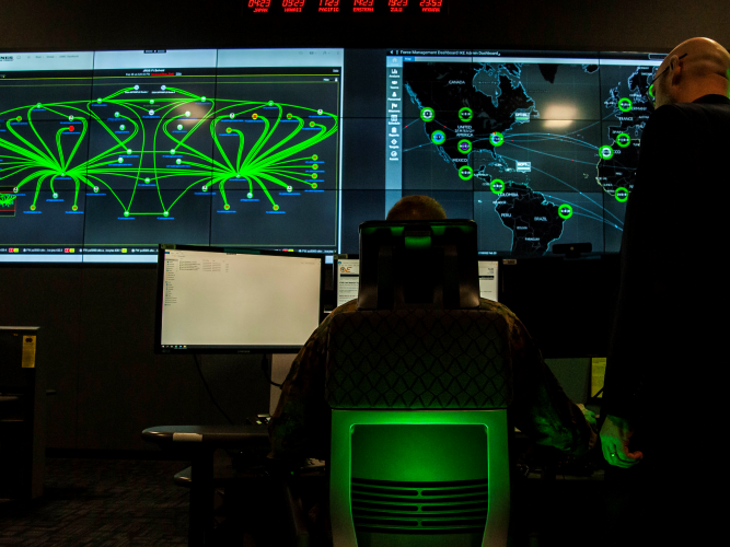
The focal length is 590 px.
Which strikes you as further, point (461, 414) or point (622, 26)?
point (622, 26)

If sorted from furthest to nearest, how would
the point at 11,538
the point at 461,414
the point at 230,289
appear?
the point at 11,538, the point at 230,289, the point at 461,414

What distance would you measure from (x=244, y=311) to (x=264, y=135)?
2.13m

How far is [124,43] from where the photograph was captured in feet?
13.4

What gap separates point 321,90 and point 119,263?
170 cm

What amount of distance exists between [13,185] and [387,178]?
2.42m

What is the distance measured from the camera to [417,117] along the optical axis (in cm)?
375

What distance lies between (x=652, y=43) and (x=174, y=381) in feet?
12.6

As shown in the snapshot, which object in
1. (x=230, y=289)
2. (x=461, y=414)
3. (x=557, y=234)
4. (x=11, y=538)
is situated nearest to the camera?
(x=461, y=414)

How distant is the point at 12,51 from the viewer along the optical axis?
417cm

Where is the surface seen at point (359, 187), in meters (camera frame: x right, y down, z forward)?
(-0.03, -0.55, 3.77)

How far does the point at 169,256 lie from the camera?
6.45 ft

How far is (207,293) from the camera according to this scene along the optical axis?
199 cm

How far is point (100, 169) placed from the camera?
3.97m

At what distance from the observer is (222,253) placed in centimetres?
203

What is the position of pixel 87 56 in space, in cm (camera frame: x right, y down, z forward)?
(-181, -143, 408)

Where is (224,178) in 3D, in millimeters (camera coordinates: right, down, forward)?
(-884, -606, 3874)

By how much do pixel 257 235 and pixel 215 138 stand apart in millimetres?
695

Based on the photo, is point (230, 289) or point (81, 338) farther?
point (81, 338)

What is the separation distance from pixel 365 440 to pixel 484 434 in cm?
20

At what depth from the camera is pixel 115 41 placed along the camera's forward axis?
4.11 metres

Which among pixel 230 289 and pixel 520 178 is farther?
pixel 520 178

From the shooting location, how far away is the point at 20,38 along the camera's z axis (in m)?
4.23
